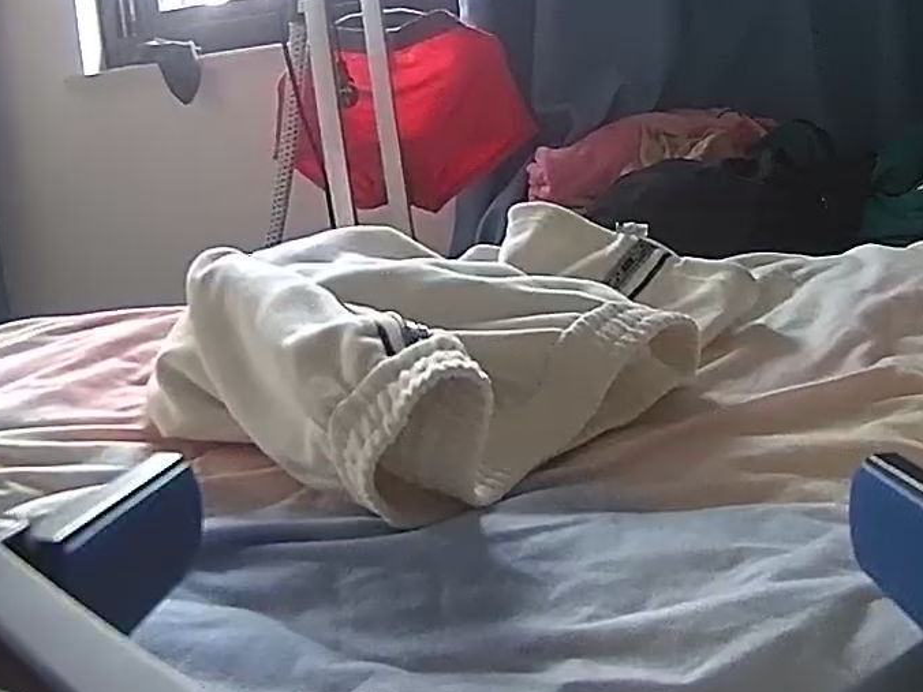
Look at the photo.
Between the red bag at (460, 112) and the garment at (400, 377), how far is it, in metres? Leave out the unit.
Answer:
1.093
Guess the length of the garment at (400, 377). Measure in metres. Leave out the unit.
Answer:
0.401
